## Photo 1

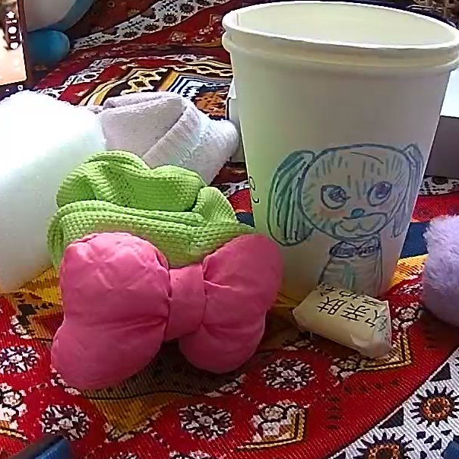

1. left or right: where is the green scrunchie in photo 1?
left
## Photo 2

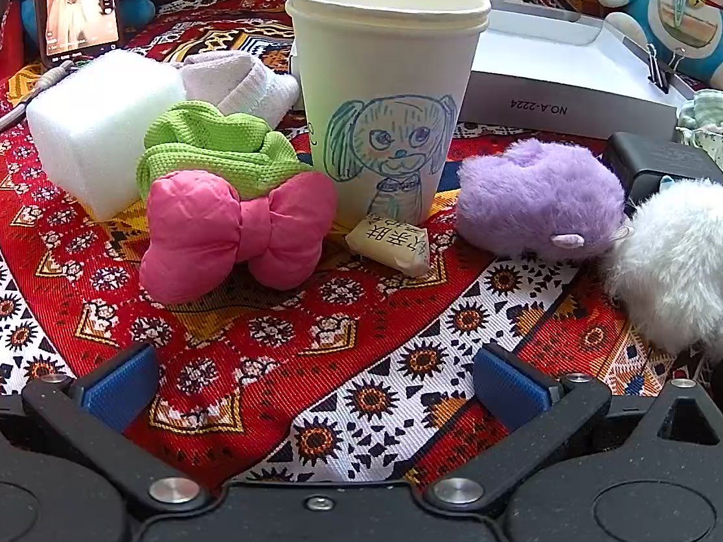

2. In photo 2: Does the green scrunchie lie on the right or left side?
left
